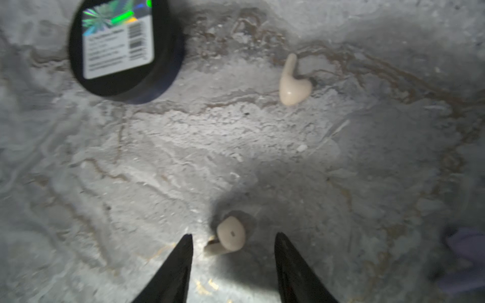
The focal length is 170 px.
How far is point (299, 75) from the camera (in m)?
0.11
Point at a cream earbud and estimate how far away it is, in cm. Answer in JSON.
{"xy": [231, 232], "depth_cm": 10.0}
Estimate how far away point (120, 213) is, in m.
0.13
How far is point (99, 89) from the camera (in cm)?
11.4
